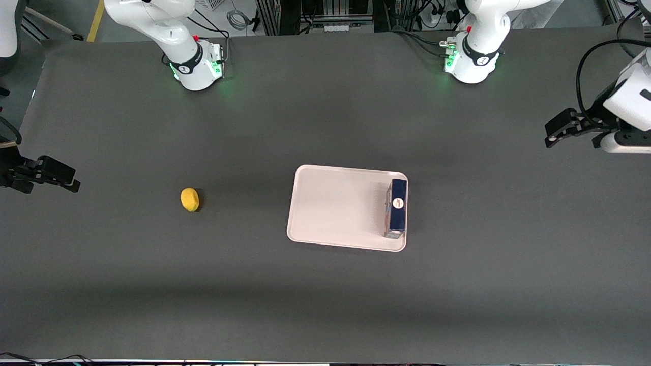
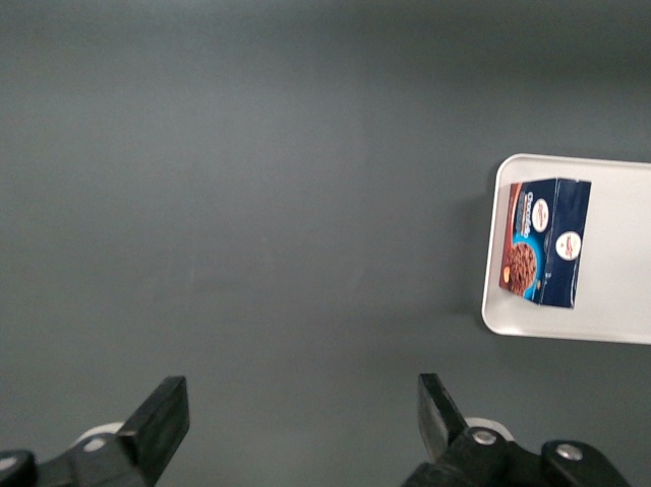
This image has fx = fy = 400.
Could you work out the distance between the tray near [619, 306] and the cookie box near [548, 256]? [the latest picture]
approx. 237 mm

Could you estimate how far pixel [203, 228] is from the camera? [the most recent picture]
approx. 579 mm

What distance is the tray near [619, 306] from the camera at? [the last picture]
approx. 594 mm

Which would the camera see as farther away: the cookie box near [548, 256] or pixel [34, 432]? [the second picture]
pixel [34, 432]

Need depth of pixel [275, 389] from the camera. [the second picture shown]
approx. 604 mm

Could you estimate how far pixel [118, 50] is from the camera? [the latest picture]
approx. 553 mm

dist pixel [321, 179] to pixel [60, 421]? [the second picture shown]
approx. 548 mm

